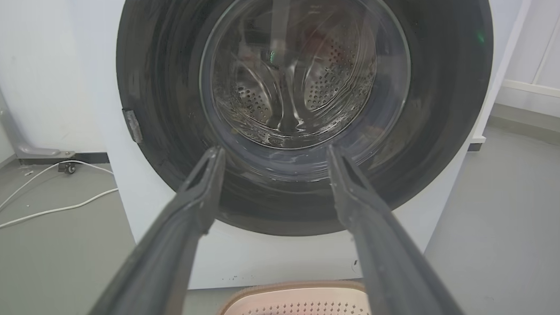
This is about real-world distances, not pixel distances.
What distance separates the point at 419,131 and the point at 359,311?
1.135 ft

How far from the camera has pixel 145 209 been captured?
18.40 inches

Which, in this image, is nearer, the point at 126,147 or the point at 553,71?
the point at 126,147

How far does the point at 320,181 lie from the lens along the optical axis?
45.5cm

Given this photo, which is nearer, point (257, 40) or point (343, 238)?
point (257, 40)

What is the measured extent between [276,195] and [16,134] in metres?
1.136

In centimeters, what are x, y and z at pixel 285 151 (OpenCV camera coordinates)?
(1.0, -1.0, 47.9)

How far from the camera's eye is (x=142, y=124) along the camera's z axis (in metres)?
0.350

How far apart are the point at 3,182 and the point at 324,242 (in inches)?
47.02

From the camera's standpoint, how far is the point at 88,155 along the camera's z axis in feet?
3.459

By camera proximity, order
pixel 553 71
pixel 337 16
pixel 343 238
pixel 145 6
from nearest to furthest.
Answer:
pixel 145 6 < pixel 337 16 < pixel 343 238 < pixel 553 71

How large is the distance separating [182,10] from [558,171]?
1536mm

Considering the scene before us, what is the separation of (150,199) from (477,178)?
3.800ft

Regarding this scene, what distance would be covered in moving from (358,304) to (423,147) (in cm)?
30.8

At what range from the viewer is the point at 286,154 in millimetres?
478

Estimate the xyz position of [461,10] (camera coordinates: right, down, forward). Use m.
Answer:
(0.219, -0.177, 0.295)

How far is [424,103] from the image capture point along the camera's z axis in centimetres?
37.1

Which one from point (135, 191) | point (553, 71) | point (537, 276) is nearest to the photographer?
point (135, 191)

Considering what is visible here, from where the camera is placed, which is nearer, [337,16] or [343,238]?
[337,16]

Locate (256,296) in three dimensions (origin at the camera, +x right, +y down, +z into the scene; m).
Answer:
(-0.042, 0.245, 0.479)

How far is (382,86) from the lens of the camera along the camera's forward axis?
1.351ft

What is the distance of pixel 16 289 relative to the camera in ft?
2.027

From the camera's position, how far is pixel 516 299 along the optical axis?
61.7 cm
